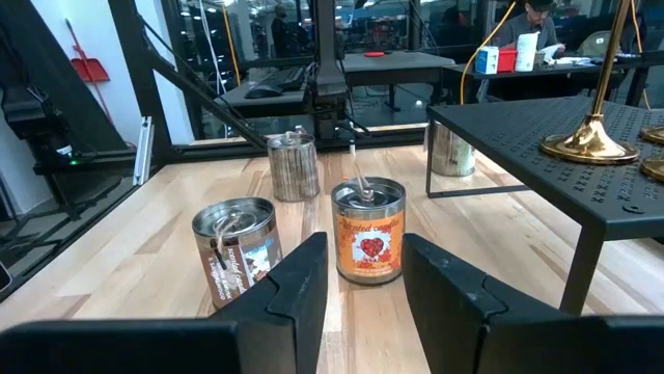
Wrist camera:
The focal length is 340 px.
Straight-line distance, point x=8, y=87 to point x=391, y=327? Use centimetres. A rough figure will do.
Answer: 84 centimetres
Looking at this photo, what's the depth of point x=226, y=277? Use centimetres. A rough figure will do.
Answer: 29 centimetres
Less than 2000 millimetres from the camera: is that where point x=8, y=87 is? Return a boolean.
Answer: true
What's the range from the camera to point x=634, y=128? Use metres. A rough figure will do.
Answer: 0.32 metres
